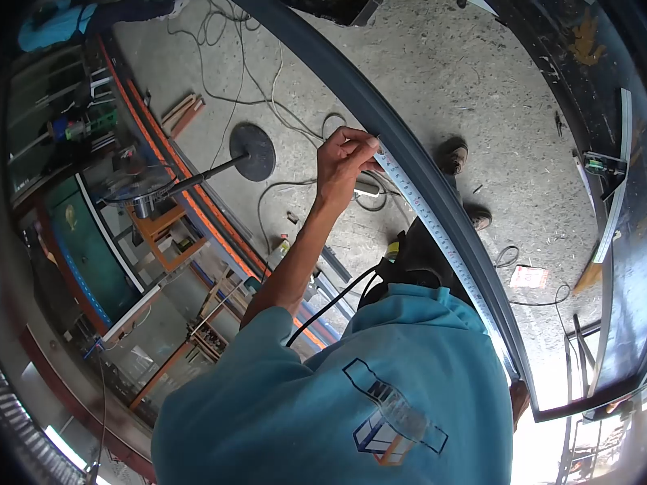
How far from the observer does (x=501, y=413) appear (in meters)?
0.185

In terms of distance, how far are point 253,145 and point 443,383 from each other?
1481 millimetres

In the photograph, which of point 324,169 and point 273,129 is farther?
point 273,129

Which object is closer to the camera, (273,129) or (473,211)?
(473,211)

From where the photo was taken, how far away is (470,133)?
852 mm

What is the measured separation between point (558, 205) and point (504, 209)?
305 mm

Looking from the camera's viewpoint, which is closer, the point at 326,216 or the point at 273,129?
the point at 326,216

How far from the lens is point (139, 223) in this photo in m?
1.693

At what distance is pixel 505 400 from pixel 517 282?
1.230 m

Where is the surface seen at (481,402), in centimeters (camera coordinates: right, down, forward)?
(17.7, 18.5, 19.5)

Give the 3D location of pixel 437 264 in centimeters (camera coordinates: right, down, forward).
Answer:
(20.9, 4.2, 42.4)

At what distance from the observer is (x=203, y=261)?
2672mm

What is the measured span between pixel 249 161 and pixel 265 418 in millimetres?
1514

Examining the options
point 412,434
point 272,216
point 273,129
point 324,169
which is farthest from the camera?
point 272,216

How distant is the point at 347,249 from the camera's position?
5.102 feet

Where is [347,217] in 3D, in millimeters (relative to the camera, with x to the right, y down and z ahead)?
(134, -142, 1408)

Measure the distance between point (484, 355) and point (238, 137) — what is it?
5.178 feet

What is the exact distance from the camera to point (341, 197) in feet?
1.033

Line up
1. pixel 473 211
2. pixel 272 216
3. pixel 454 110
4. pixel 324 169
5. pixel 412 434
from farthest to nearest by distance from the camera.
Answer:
pixel 272 216
pixel 473 211
pixel 454 110
pixel 324 169
pixel 412 434

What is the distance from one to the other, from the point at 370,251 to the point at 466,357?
1.213 meters

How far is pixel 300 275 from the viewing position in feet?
1.146

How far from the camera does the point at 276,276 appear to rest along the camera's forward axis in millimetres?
347

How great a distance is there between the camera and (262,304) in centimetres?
35.2
